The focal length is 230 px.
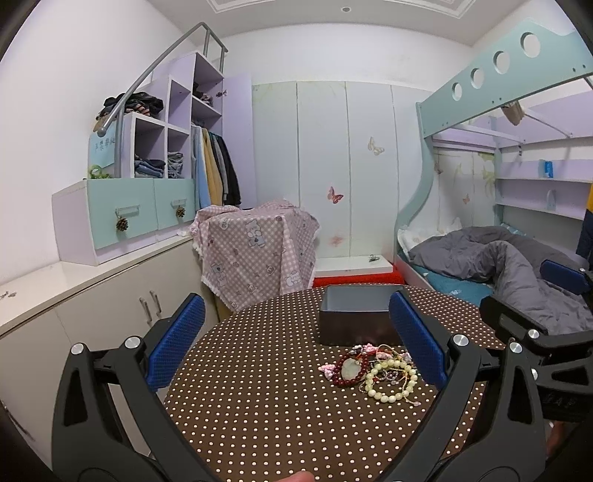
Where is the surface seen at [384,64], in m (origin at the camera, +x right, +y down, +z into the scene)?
(0.727, -1.393, 1.475)

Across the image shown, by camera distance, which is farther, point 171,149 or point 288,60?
point 288,60

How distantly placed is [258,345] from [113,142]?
0.95 meters

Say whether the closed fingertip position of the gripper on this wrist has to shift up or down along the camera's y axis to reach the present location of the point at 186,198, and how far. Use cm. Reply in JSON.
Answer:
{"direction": "up", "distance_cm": 20.3}

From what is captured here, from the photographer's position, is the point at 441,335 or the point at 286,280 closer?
the point at 441,335

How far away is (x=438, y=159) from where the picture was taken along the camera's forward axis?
1.56 metres

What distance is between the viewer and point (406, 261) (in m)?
1.47

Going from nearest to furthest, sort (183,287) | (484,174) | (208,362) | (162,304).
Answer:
1. (208,362)
2. (162,304)
3. (183,287)
4. (484,174)

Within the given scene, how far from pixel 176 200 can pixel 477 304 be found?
1.52 m

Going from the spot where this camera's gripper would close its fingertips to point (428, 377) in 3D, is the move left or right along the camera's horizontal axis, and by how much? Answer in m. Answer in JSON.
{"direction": "right", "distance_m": 0.048}

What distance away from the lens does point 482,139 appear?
1.44m

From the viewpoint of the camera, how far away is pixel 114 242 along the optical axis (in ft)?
2.06

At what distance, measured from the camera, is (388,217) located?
1698 mm

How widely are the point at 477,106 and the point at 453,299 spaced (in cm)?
105.1

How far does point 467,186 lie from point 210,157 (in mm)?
2016

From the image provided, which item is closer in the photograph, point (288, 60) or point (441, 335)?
point (441, 335)

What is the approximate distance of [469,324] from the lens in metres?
0.30

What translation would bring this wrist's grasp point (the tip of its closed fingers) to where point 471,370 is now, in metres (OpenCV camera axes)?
(0.055, 0.010, -0.084)

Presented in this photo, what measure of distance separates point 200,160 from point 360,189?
1.14 meters

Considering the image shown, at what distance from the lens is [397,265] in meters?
1.65

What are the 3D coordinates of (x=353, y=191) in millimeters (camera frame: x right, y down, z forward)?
(415, -291, 1692)

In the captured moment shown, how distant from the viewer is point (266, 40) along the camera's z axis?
1.51 metres

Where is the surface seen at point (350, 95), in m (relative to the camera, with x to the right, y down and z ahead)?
(0.413, -1.049, 1.556)

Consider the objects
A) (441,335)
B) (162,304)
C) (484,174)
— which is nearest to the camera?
(441,335)

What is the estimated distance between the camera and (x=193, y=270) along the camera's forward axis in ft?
3.31

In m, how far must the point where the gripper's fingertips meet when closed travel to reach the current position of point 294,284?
0.90

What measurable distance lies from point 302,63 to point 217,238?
153.9 centimetres
